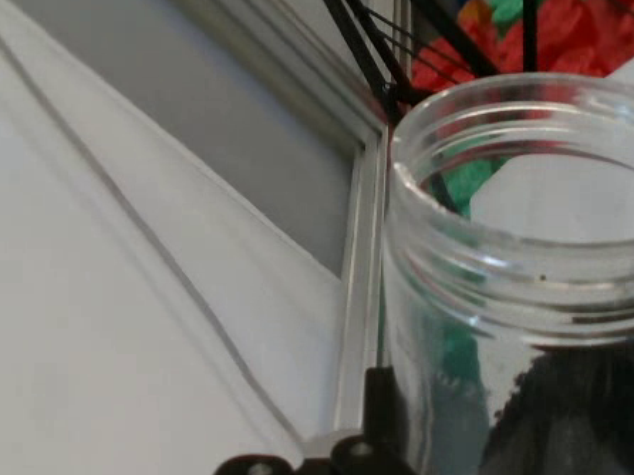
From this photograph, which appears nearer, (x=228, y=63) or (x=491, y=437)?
(x=491, y=437)

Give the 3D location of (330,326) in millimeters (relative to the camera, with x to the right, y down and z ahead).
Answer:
(14, 96, 920)

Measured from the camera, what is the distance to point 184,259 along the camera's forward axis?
81.0cm

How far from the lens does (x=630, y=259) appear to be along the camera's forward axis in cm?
12.7

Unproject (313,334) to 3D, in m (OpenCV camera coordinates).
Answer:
(-0.004, 0.102, 0.894)

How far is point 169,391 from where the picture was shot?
70.7 cm

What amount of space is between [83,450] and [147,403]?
0.075 metres

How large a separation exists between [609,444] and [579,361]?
0.063ft

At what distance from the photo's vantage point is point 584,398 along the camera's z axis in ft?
0.451

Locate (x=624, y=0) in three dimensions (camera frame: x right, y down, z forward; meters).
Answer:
(0.351, -0.270, 0.979)

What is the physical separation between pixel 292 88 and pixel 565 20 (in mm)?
353

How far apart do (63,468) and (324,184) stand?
1.870ft

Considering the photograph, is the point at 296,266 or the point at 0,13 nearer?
the point at 0,13

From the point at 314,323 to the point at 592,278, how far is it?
0.784 metres

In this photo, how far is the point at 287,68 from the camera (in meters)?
1.124

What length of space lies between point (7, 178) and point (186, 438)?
0.253 meters

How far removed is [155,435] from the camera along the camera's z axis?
0.673 m

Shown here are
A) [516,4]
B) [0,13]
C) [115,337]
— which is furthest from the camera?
[516,4]

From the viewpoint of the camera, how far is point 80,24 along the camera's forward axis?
0.887m

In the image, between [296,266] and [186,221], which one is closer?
[186,221]

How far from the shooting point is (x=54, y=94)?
800 mm

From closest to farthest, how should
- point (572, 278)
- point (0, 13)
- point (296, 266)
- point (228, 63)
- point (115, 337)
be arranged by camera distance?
point (572, 278), point (115, 337), point (0, 13), point (296, 266), point (228, 63)

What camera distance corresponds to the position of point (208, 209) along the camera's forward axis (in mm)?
880
